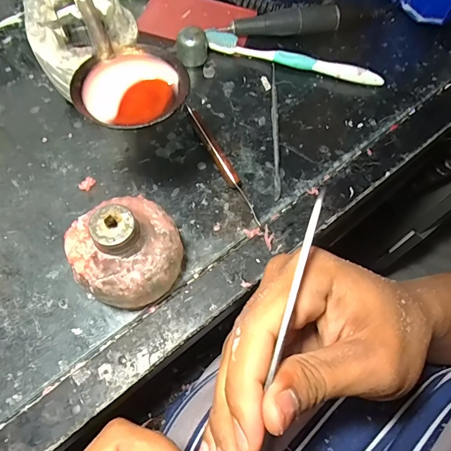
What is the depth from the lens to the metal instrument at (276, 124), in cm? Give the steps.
Edge pixels: (272, 63), (277, 200)
Actual size across the view: about 12.9 cm
Size in the image = sqrt((277 - 272)^2 + (200 - 63)^2) = 137 px
Focal length: about 380 px
Depth = focal length * actual size / size in the image = 380 * 12.9 / 137 = 35.8 cm
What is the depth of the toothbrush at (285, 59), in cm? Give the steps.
Edge pixels: (206, 38), (384, 82)
Actual size across the view: about 19.0 cm
Size in the image = sqrt((384 - 206)^2 + (82 - 38)^2) = 183 px
Depth = focal length * actual size / size in the image = 380 * 19.0 / 183 = 39.5 cm
